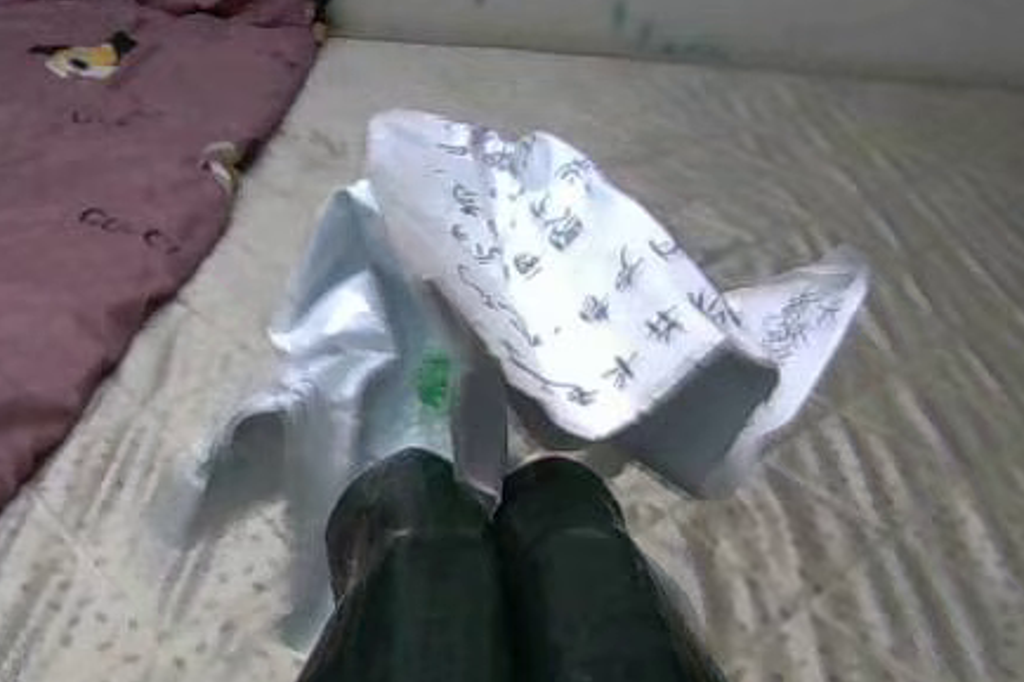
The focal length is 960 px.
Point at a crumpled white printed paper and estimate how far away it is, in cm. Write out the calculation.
Position in the image: (593, 331)
Edge pixels: (381, 220), (808, 396)
Size in the image = sqrt((808 - 381)^2 + (396 - 220)^2) = 462 px
Real size ≈ 5.6 cm
Depth = focal length * real size / size in the image = 960 * 5.6 / 462 = 11.6 cm
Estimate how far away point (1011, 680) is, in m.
0.508
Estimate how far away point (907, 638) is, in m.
0.528
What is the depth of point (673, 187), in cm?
97.8
